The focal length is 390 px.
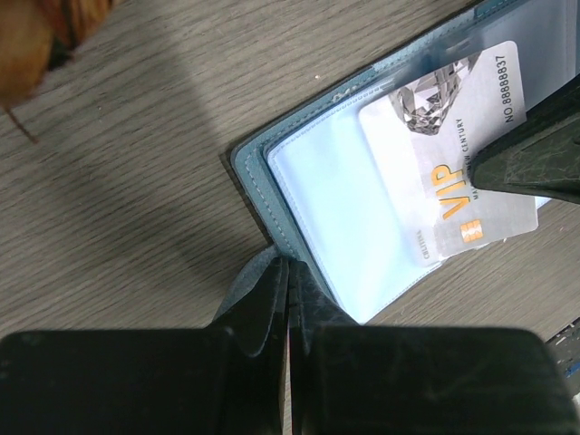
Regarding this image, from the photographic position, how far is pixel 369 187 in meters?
0.150

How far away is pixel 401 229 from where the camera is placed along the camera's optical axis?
165mm

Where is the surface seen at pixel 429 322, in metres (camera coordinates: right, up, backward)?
(0.076, -0.057, -0.213)

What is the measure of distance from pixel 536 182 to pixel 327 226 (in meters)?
0.078

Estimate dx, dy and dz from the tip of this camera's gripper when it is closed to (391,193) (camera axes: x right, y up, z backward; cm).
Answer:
(4.2, 2.8, -0.5)

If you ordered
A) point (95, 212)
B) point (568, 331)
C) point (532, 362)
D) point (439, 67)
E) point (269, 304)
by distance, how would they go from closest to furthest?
1. point (532, 362)
2. point (269, 304)
3. point (95, 212)
4. point (439, 67)
5. point (568, 331)

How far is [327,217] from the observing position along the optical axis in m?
0.147

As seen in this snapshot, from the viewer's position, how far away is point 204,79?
0.114 metres

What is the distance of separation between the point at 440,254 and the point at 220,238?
0.099 metres

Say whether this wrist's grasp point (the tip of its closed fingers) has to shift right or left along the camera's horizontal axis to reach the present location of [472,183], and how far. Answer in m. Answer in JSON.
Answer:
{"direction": "right", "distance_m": 0.073}

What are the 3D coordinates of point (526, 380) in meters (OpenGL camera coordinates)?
(0.019, -0.013, -0.031)

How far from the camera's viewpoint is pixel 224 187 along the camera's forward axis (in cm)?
13.0

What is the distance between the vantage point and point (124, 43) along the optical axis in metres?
0.102

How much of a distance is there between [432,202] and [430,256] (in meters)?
0.028

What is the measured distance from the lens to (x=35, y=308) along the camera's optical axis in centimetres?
12.1

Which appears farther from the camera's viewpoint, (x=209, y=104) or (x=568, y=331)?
(x=568, y=331)

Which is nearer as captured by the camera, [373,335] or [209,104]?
[373,335]

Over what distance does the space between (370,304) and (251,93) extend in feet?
0.345

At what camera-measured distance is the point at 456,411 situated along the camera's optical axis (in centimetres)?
3.0

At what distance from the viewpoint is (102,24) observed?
9.8cm

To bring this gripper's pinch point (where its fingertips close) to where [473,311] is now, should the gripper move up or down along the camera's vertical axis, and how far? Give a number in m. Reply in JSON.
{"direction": "down", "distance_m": 0.036}

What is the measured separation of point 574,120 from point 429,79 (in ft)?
0.154

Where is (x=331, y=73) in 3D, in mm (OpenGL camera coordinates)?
(14, 47, -129)

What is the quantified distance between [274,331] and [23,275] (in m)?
0.083

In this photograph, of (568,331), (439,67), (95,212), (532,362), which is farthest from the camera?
(568,331)

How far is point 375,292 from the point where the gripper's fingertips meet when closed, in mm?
49

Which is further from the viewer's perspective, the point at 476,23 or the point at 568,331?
the point at 568,331
